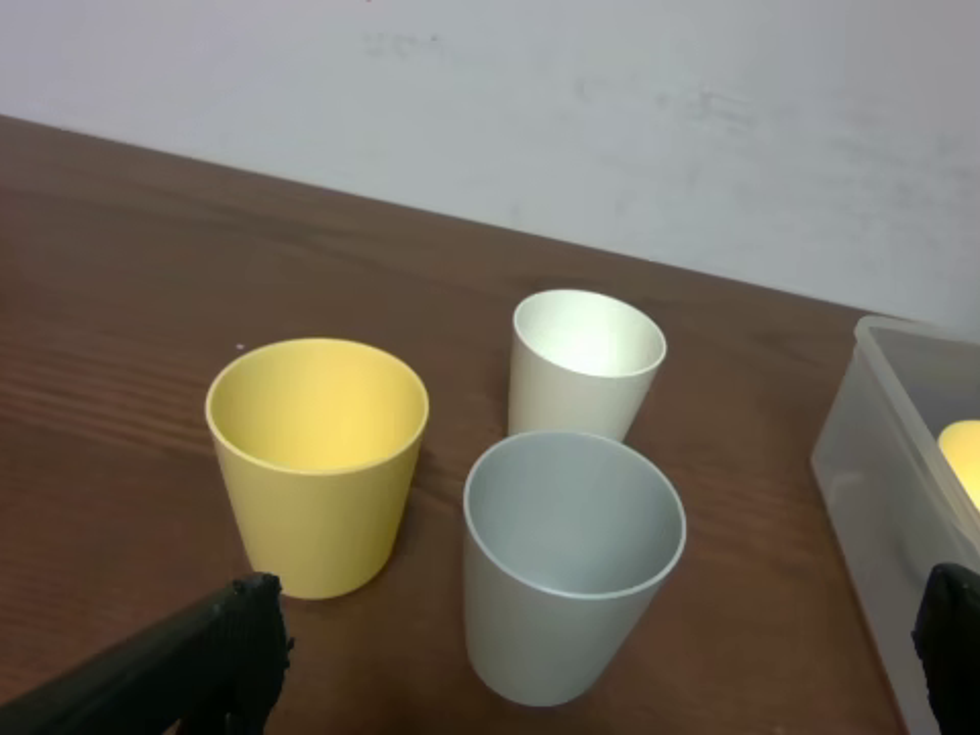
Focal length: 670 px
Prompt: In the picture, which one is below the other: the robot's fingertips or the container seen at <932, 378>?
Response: The robot's fingertips appear below the container seen at <932, 378> in the picture.

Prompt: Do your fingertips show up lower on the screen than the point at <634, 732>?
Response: No.

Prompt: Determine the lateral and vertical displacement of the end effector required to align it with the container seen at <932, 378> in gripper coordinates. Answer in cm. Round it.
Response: The in-plane displacement from the gripper axis to the container seen at <932, 378> amounts to 20 cm to the right and 10 cm down.

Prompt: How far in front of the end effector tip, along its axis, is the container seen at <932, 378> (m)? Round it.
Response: To be level with the container seen at <932, 378>, the gripper must still advance 0.27 m.

